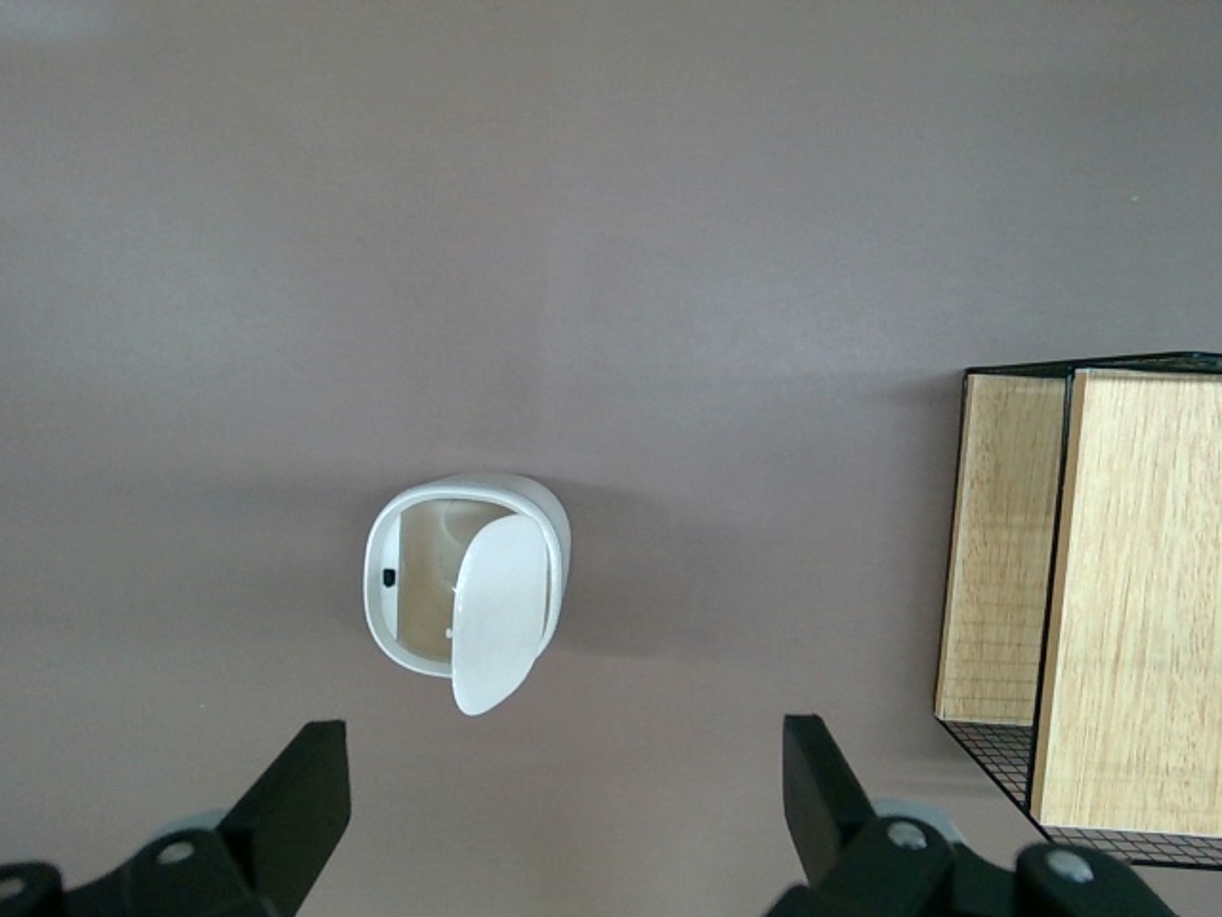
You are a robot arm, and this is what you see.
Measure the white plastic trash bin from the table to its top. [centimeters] 23.6cm
